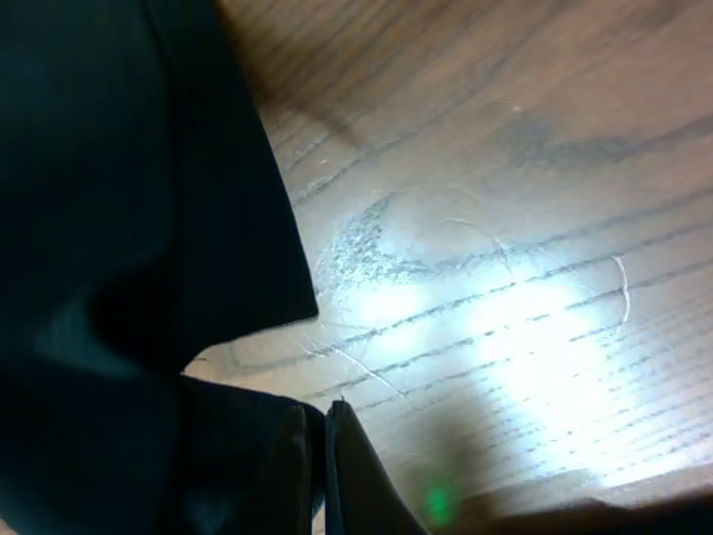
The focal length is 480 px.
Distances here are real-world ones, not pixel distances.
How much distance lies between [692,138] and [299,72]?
13.6 cm

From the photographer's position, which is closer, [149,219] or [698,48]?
[698,48]

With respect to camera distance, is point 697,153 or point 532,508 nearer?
point 697,153

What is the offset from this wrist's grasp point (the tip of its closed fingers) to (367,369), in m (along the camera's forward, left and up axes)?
(0.137, -0.013, -0.014)

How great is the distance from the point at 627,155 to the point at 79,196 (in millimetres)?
217

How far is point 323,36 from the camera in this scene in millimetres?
168

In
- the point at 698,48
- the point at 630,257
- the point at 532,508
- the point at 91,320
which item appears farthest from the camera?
the point at 532,508

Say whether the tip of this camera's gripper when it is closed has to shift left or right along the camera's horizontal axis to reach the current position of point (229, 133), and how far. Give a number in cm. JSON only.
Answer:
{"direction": "left", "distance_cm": 4.2}

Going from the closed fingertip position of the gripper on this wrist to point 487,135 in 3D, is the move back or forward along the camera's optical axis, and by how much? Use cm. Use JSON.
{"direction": "forward", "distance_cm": 8.2}

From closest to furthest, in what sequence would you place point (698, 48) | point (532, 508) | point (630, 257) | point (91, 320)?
1. point (698, 48)
2. point (630, 257)
3. point (91, 320)
4. point (532, 508)

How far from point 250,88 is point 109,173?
2.88 inches

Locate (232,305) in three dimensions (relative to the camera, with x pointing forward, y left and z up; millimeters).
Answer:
(222, 58, -18)

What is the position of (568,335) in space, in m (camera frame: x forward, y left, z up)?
(0.209, -0.088, -0.028)

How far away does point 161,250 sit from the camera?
0.681ft

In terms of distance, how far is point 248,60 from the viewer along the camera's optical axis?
17.5 cm

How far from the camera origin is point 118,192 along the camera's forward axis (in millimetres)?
200

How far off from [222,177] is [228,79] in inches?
1.55

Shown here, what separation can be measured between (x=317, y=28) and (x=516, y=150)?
8.3cm

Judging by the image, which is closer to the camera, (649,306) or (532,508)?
(649,306)

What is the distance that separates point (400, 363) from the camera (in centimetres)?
22.7

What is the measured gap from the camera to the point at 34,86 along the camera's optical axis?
0.184 meters

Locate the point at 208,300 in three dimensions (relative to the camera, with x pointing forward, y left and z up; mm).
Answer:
(220, 69, -16)

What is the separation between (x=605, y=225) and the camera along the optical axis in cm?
18.6

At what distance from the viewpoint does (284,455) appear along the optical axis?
7.1cm

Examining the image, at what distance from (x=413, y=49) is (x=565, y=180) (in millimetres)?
72

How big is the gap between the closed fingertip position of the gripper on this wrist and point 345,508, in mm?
38

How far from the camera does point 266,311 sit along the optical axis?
0.730 ft
